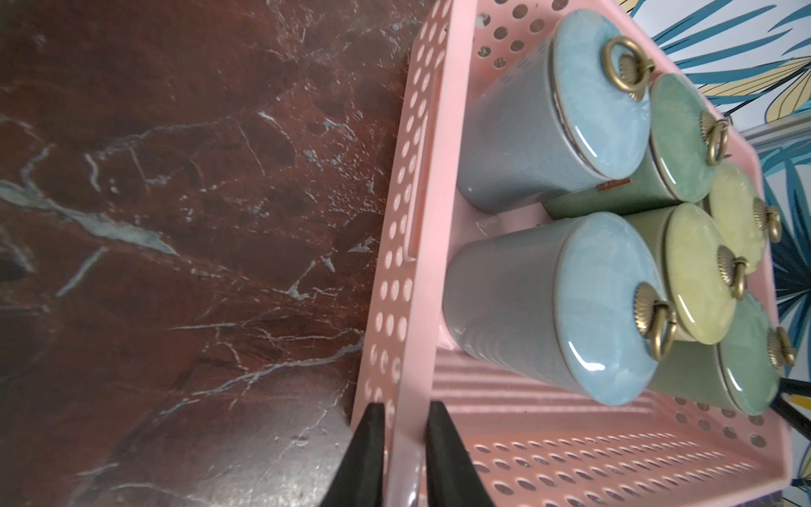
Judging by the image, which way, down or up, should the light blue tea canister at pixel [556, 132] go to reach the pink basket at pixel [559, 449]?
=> Down.
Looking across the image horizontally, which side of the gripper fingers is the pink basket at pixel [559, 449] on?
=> Right.
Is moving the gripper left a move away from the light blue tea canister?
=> Yep.
